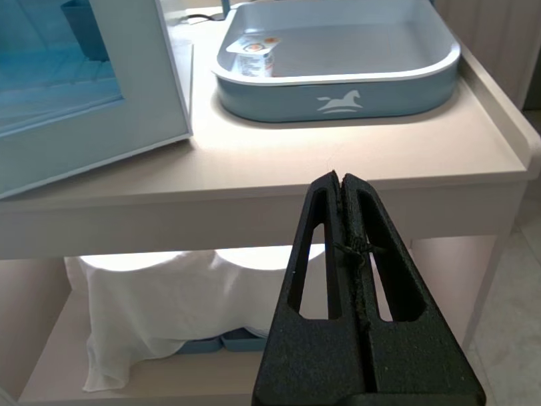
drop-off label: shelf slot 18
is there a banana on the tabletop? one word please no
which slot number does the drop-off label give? slot 18
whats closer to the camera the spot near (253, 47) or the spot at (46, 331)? The spot near (253, 47) is the nearer one.
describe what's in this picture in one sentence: a black gripper points toward a pale table holding a blue-grey tray with a white horse logo and a tilted panel or box at the left, with white cloth draped over something on the shelf below.
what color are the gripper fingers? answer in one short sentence the gripper fingers are black.
